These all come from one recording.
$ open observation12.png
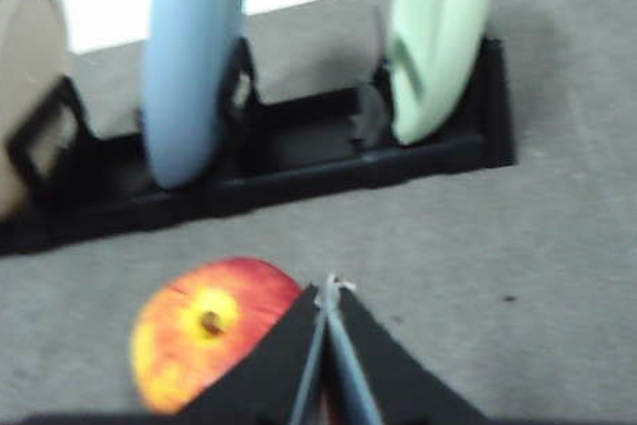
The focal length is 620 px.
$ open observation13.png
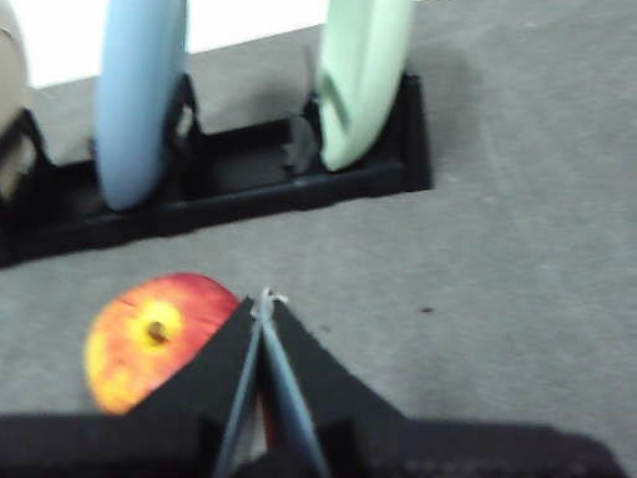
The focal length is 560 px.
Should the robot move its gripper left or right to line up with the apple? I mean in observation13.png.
Left
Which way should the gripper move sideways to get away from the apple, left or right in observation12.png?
Right
